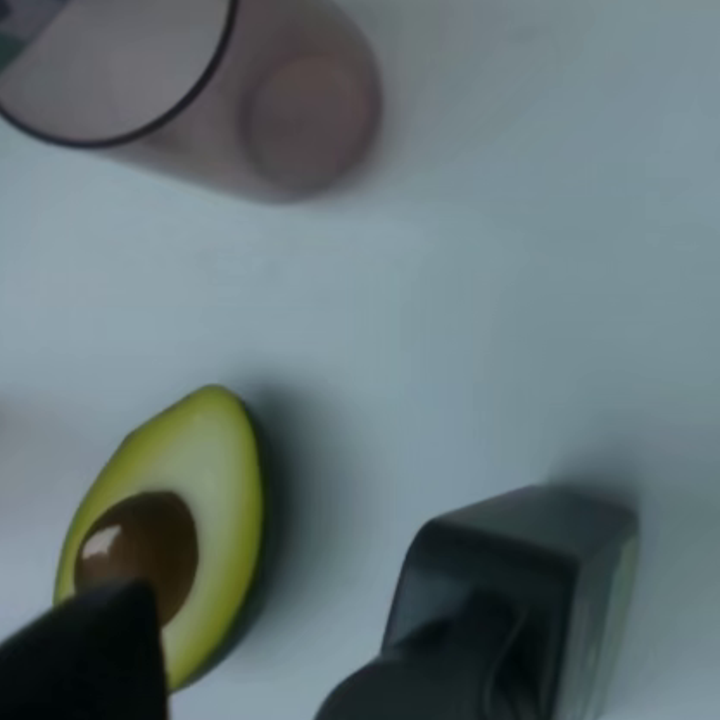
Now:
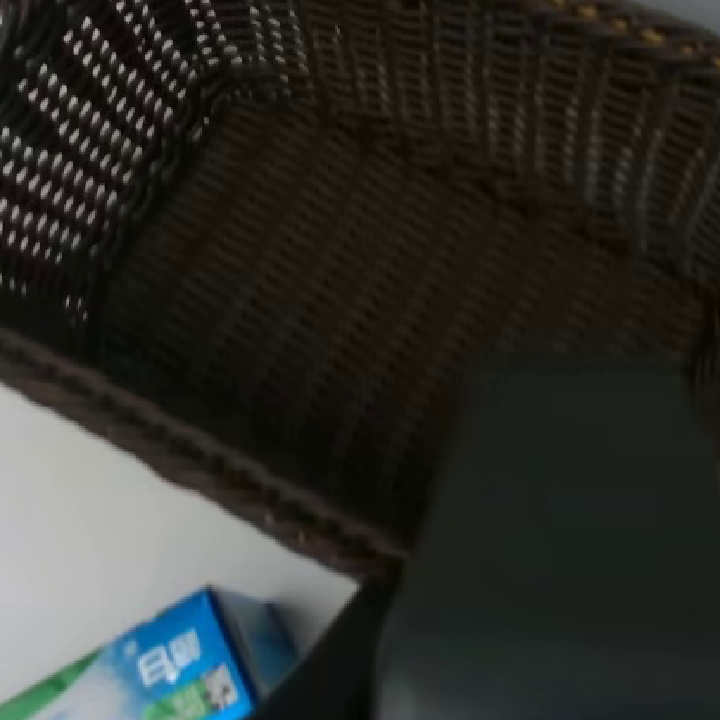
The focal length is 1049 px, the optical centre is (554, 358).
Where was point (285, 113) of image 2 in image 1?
out of view
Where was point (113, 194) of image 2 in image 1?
out of view
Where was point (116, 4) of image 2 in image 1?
out of view
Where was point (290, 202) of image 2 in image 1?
out of view
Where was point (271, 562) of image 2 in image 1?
out of view
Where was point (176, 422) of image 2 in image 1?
out of view
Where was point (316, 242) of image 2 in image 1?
out of view
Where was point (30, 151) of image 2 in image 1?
out of view
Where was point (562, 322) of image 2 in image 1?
out of view
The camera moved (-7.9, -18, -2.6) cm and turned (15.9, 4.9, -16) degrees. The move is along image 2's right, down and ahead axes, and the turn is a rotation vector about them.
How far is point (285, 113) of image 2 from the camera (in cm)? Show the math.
In image 1: out of view, so can't triangulate
Depth ≈ 45.5 cm
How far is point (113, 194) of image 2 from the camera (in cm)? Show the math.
In image 1: out of view, so can't triangulate
Depth ≈ 42.5 cm
